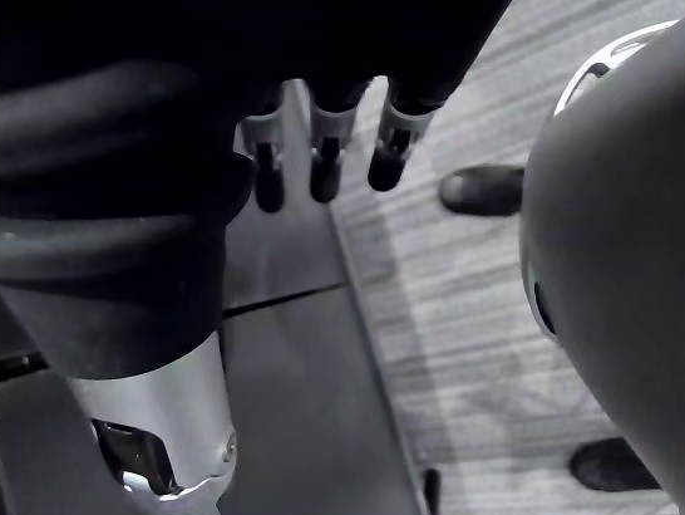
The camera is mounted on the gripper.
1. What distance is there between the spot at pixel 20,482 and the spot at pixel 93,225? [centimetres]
11.3 centimetres
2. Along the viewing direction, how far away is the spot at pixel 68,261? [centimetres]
4.7 centimetres
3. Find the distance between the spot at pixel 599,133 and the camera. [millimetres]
145 millimetres
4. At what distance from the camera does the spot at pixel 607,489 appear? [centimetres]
54.4 centimetres
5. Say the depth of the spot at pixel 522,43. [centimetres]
55.8 centimetres
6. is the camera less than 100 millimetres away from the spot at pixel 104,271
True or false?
true
